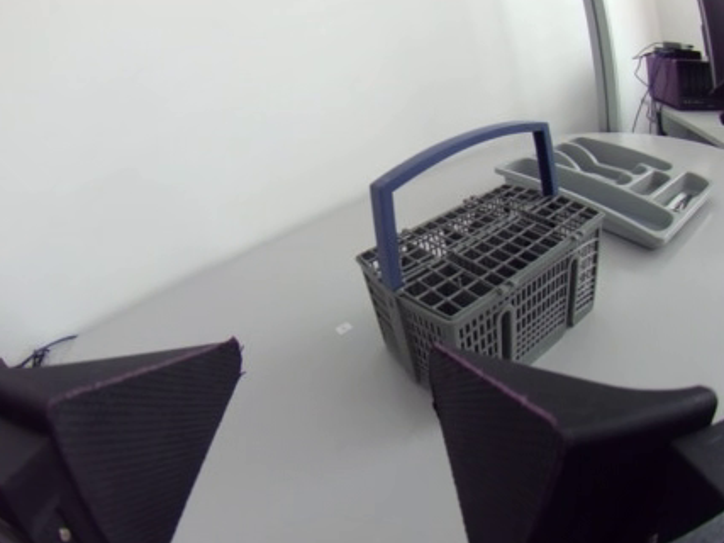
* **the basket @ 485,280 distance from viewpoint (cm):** 29.0
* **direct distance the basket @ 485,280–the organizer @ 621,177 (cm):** 47.8
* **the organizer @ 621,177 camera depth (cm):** 55.3
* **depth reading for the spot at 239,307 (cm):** 58.7
